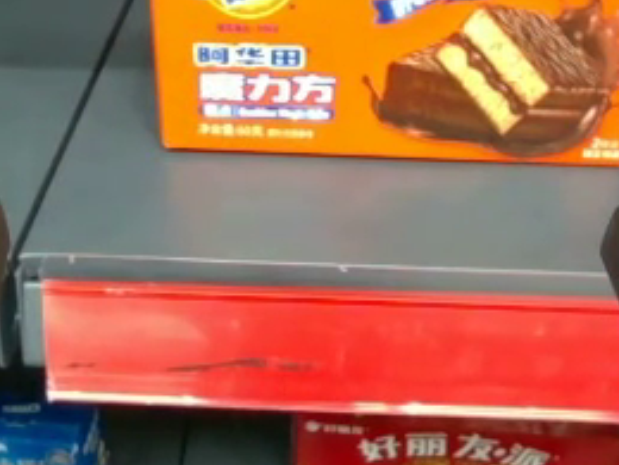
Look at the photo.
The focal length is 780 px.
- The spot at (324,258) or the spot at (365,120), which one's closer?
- the spot at (324,258)
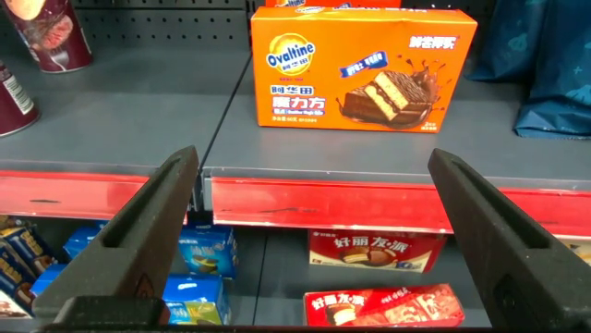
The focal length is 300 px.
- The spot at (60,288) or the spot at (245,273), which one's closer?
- the spot at (60,288)
